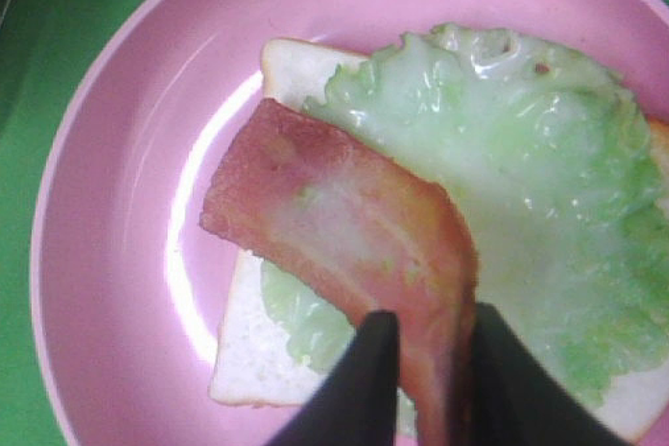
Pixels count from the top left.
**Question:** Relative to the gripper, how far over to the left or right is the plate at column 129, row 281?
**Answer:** left 8.9 cm

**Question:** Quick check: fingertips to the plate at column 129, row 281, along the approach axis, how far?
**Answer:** ~8.4 cm

